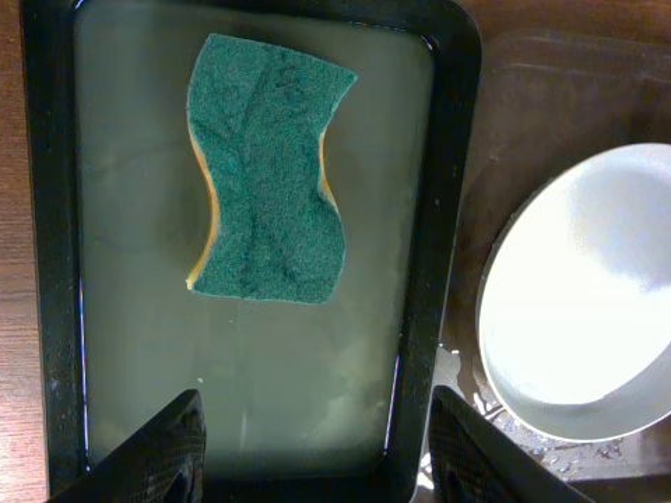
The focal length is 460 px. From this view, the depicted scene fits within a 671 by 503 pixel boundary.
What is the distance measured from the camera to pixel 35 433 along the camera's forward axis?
0.784ft

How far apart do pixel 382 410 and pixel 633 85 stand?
242mm

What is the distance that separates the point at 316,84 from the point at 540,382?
0.24 m

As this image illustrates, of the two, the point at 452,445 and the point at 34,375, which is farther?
the point at 34,375

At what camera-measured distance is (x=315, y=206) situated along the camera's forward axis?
0.21 metres

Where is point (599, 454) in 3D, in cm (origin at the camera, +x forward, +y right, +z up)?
(32.6, 18.8, -14.5)

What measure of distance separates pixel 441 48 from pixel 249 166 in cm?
11.4

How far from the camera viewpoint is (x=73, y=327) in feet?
0.72

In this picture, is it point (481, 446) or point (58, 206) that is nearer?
point (481, 446)

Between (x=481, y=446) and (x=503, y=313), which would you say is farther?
(x=503, y=313)

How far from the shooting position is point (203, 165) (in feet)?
0.66

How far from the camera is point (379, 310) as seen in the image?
0.26 meters

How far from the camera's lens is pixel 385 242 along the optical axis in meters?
0.25

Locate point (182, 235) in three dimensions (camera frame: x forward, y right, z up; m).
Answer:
(0.230, -0.078, 0.008)

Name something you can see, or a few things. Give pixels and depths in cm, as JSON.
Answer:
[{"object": "narrow dark green black-rimmed tray", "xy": [55, 281], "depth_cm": 20.0}]

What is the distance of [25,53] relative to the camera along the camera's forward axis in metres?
0.17

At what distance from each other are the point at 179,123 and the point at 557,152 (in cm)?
21.1

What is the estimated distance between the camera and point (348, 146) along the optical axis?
238 mm
